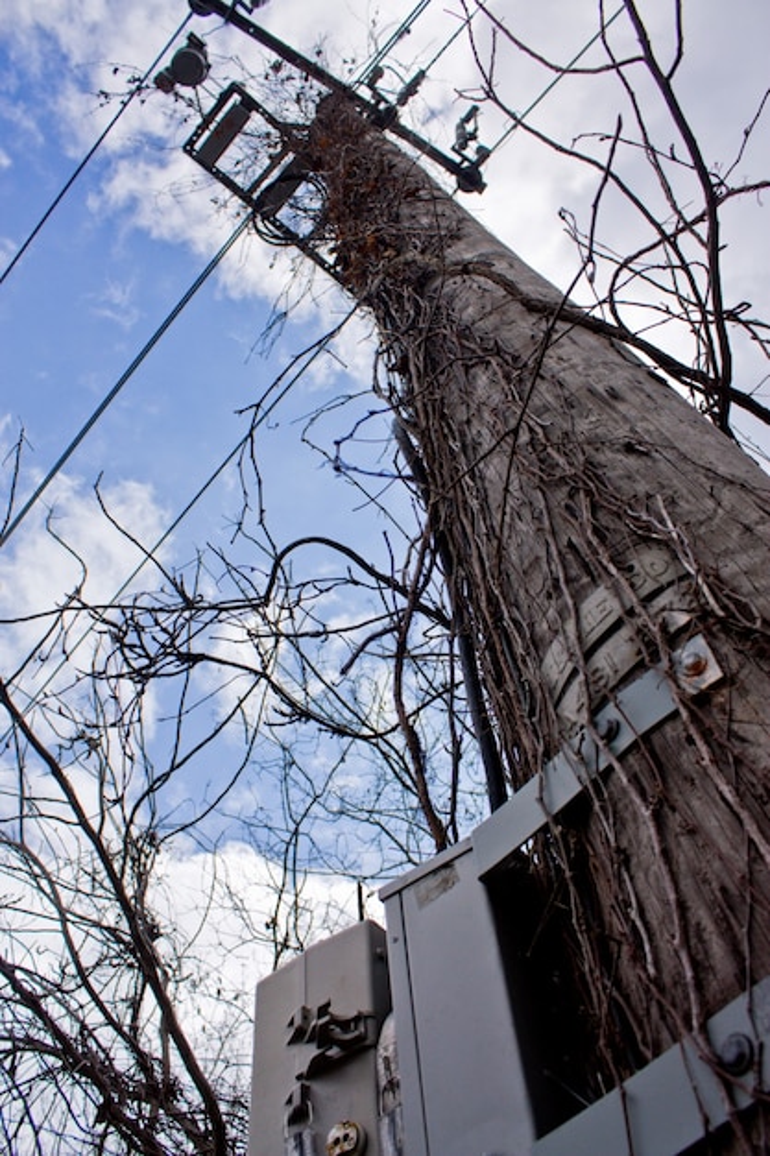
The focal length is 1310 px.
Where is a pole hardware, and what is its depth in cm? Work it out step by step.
Pixel: (591, 754)
Opposite edges: (477, 857), (709, 647)
Apparent span = √((709 − 477)² + (857 − 647)²) = 313 px
Physical span ≈ 29.0 cm
Distance from the camera = focal length × physical span ÷ apparent span = 1310 × 29.0 ÷ 313 = 121.4 cm
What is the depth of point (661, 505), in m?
1.329
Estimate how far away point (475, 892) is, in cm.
127.0
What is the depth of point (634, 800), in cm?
114.1
